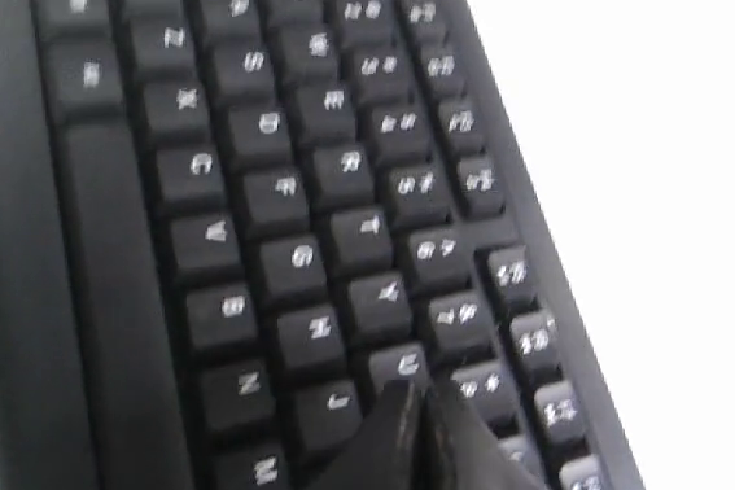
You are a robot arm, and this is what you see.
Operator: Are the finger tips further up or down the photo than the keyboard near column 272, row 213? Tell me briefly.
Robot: In the photo, the finger tips appear further down.
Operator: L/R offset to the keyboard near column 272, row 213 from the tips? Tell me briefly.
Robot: Close to 1.5 inches left.
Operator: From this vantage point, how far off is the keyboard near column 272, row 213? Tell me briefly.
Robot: Depth: 6.4 inches.
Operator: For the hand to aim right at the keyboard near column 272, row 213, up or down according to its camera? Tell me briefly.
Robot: Head up to aim at the keyboard near column 272, row 213.
